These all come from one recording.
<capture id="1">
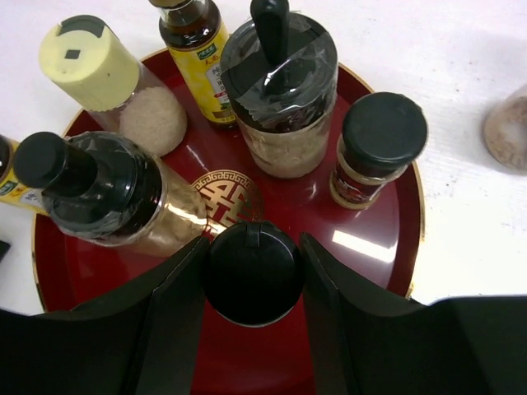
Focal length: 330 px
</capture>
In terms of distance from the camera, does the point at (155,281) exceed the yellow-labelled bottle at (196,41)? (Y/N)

N

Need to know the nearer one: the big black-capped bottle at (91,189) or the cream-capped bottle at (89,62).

the big black-capped bottle

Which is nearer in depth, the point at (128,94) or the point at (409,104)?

the point at (409,104)

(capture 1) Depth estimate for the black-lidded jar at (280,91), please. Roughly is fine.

approx. 6 inches

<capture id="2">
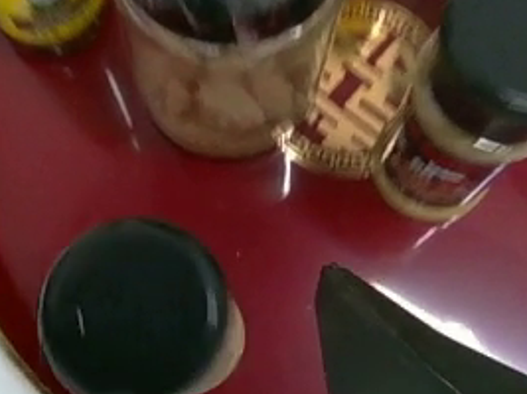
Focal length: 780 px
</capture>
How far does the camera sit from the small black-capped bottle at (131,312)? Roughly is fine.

approx. 6 inches

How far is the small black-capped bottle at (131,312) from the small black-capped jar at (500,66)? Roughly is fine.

approx. 4 inches

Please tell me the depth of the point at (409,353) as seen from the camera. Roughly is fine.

approx. 4 inches

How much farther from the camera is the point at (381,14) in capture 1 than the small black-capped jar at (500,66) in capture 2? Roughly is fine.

5 inches

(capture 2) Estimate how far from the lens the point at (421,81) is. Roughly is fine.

approx. 8 inches

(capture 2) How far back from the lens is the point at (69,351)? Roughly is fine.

approx. 6 inches

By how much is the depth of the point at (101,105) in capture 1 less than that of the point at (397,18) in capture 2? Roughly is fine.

3 inches

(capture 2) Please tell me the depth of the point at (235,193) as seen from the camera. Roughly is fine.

approx. 11 inches

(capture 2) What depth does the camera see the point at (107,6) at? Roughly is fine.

approx. 11 inches

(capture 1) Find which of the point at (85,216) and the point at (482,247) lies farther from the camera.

the point at (482,247)

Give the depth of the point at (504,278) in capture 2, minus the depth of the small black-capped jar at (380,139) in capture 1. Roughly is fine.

5 inches

